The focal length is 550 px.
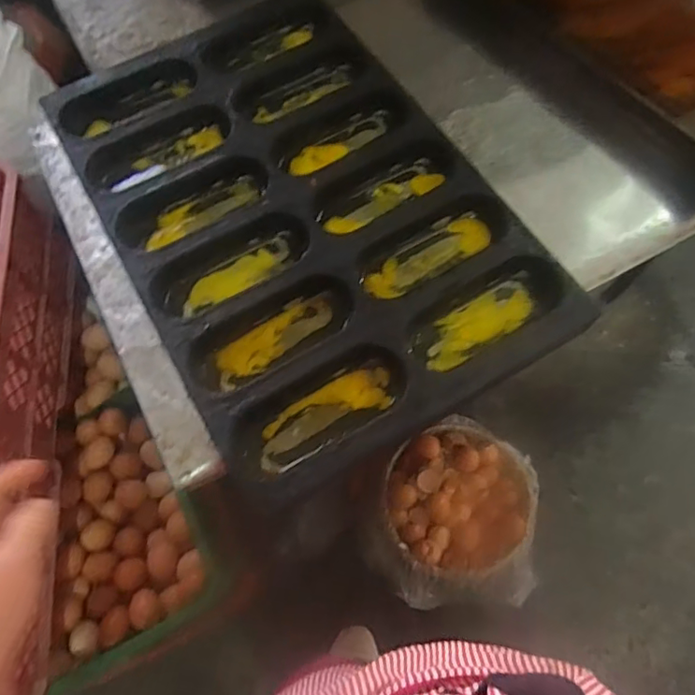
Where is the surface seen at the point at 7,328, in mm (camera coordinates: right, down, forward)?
(-411, -23, 654)

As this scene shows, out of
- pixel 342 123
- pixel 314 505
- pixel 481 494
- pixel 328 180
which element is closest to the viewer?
pixel 328 180

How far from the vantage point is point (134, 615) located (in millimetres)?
732

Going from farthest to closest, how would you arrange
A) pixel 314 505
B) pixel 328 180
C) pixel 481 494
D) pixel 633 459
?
pixel 633 459 → pixel 314 505 → pixel 481 494 → pixel 328 180

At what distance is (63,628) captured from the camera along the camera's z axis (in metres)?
0.69

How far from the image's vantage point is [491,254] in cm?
58.3

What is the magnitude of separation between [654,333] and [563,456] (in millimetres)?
393

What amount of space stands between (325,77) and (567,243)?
0.39 m

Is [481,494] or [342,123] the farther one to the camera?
[481,494]

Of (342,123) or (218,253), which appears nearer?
(218,253)

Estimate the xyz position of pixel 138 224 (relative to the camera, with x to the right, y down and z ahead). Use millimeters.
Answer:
(-244, -144, 634)

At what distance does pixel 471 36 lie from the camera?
78.8cm

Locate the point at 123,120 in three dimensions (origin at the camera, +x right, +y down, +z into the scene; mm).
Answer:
(-303, -306, 726)

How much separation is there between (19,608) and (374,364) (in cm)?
36.4

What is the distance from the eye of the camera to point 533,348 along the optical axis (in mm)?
579

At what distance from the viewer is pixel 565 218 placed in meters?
0.67

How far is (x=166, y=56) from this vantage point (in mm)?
714

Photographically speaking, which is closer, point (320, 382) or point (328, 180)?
point (320, 382)

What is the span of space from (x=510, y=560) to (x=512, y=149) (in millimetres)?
676

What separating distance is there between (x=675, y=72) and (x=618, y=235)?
0.895ft

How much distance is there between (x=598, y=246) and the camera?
0.66m

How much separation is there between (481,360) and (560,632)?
95.3 cm

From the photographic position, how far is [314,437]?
565 mm
